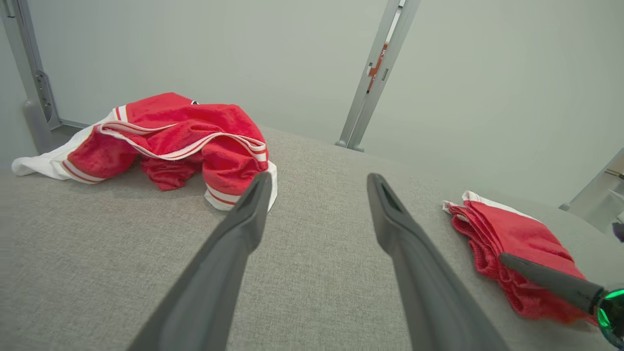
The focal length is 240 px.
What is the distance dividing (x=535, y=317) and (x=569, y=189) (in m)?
1.017

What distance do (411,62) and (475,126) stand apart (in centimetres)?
31.8

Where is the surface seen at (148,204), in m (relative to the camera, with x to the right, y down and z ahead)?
(-0.171, 0.039, 0.247)

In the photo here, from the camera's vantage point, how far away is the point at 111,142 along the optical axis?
0.229 meters

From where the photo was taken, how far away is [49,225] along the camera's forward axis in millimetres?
204

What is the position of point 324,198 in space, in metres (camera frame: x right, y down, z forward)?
(0.019, 0.042, 0.319)

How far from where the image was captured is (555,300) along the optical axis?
24.4 cm

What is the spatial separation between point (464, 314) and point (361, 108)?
29.81 inches

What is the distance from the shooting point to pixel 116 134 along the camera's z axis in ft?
0.726

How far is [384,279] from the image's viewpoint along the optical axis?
9.53 inches

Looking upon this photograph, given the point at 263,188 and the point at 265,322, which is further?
the point at 265,322

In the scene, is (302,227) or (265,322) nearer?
(265,322)

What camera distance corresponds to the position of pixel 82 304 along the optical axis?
0.166m

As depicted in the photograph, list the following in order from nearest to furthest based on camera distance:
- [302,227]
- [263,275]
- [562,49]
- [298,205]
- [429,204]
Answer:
[263,275] < [302,227] < [298,205] < [429,204] < [562,49]

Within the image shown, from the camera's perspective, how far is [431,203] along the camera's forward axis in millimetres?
379

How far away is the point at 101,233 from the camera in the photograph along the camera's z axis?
21.0 cm

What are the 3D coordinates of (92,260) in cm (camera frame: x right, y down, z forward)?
(-18.2, 7.8, 19.1)

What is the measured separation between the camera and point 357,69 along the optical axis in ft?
2.305

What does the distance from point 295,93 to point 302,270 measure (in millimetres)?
612

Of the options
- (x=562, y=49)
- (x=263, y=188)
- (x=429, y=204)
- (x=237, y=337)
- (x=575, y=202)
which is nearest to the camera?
(x=263, y=188)

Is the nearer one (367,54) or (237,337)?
(237,337)

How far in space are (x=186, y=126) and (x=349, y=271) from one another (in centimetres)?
22.8

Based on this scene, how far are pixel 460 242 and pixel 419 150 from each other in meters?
0.566
